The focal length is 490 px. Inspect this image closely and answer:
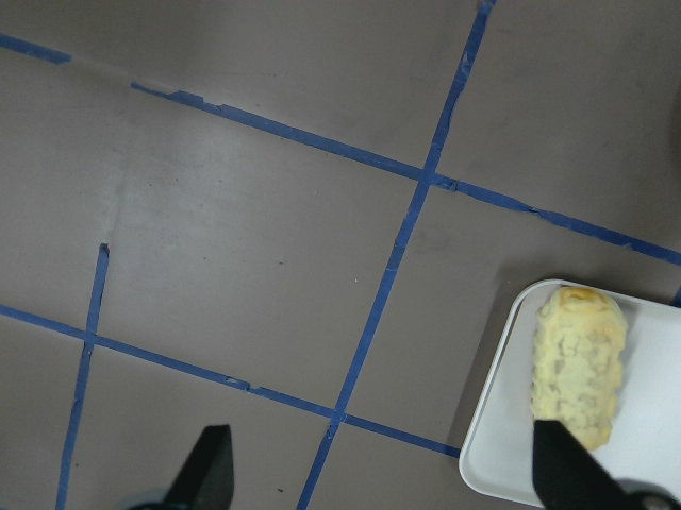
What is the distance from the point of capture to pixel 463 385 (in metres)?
0.45

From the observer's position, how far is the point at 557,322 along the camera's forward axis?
0.39 metres

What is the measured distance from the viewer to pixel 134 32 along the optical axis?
38.5 cm

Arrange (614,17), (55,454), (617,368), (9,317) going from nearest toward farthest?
(614,17) < (617,368) < (9,317) < (55,454)

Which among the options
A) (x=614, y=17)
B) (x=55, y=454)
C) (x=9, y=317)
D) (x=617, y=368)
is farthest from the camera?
(x=55, y=454)

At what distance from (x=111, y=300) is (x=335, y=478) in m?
0.27

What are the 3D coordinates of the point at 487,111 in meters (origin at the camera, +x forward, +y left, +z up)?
(0.384, -0.113, 0.112)

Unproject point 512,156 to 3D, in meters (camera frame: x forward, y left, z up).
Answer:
(0.392, -0.134, 0.078)

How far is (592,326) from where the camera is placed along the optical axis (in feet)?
1.25

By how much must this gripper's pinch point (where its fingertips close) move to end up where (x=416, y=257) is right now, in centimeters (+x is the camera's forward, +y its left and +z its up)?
(26.1, -5.1, 5.5)

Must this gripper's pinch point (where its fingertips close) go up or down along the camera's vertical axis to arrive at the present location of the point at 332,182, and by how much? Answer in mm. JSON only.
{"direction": "up", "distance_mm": 118}

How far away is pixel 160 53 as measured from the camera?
38.8 cm

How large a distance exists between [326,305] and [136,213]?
0.597 ft

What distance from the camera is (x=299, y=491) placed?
1.623 feet

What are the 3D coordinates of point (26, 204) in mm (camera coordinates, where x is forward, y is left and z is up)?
(431, 277, 44)

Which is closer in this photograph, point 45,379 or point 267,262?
point 267,262

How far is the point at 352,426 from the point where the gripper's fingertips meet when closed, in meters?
0.33

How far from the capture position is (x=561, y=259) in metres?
0.41

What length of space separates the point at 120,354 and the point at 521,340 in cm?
36.9

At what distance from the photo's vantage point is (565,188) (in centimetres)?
39.7

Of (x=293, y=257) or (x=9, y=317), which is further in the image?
(x=9, y=317)

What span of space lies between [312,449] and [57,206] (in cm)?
32.2

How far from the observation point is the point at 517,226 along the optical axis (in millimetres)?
408

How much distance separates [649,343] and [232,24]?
437 millimetres

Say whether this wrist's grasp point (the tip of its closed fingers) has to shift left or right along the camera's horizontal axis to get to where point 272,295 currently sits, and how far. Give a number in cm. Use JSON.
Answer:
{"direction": "left", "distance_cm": 7.4}

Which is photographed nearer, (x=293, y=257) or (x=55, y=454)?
(x=293, y=257)

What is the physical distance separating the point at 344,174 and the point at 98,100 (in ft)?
0.68
